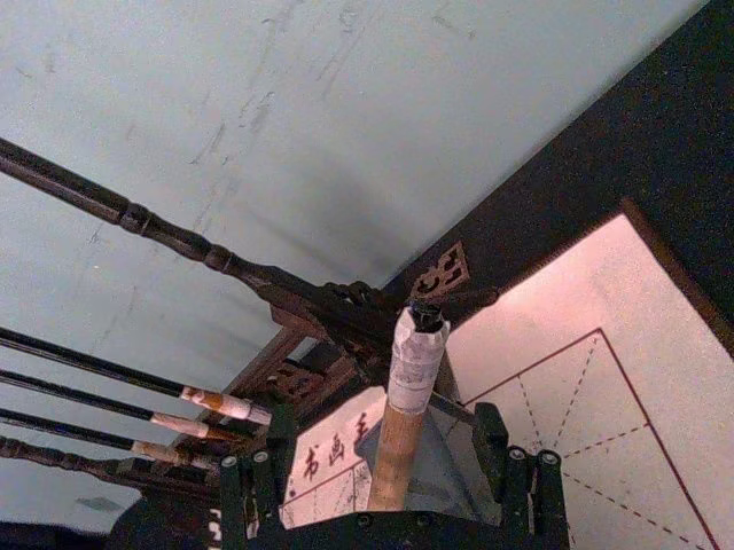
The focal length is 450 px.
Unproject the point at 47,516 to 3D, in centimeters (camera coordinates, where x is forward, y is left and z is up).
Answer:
(78.1, 55.2, -42.0)

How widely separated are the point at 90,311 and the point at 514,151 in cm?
38.9

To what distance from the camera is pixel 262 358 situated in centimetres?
27.4

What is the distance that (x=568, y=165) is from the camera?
284 millimetres

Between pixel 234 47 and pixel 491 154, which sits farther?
pixel 491 154

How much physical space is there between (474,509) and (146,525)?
67.7 centimetres

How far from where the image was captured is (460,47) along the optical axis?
0.267 meters

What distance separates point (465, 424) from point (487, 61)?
21.3 centimetres

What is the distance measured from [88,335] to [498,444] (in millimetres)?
426

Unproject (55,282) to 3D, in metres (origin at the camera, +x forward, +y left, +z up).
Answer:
(0.382, 0.264, -0.006)

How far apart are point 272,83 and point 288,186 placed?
0.075m

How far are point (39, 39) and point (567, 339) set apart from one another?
329 mm

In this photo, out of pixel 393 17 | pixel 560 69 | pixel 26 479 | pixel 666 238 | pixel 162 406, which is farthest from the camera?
pixel 26 479

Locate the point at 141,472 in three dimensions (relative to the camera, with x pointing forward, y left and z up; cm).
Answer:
(35.8, 17.8, -15.8)

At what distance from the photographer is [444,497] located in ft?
0.589

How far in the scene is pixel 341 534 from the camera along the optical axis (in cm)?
10.0

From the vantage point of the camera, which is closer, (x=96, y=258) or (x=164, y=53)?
(x=164, y=53)

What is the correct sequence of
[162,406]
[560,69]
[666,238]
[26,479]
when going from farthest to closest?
[26,479] > [162,406] > [560,69] > [666,238]

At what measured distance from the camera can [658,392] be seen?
0.189 m

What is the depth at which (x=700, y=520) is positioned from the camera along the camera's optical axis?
0.528 feet

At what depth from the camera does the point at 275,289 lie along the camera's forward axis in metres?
0.232

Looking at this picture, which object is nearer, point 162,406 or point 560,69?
point 560,69

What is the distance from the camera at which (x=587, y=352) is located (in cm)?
22.1
